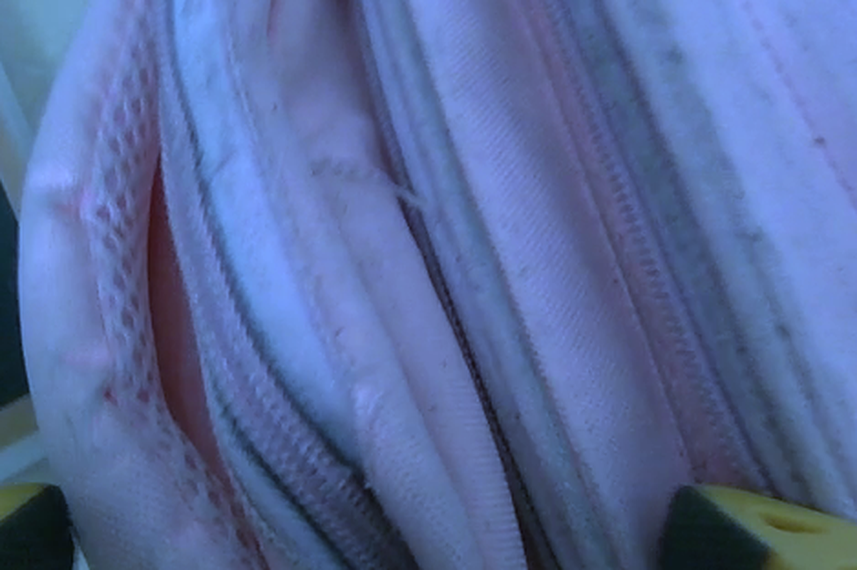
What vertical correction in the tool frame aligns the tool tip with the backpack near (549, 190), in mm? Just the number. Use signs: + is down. -41
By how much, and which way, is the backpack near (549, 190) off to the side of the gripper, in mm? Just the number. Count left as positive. -22
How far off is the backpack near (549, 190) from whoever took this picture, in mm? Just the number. 93
